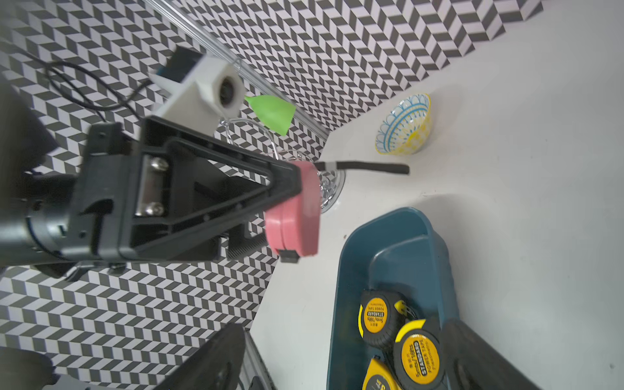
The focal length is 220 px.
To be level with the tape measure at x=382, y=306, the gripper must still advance 12.9 cm.
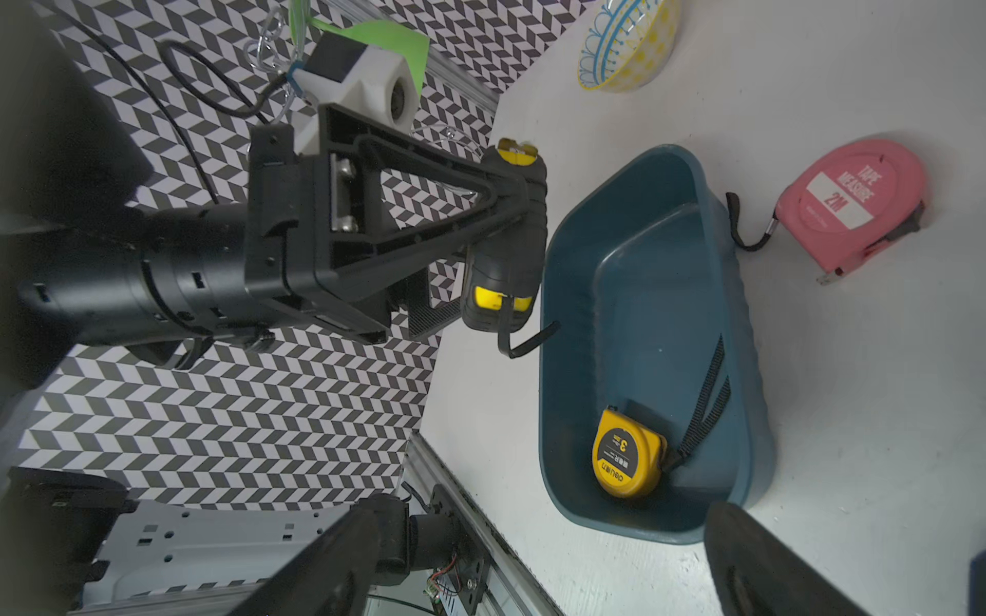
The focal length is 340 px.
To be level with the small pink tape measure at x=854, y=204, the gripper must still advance 12.5 cm.
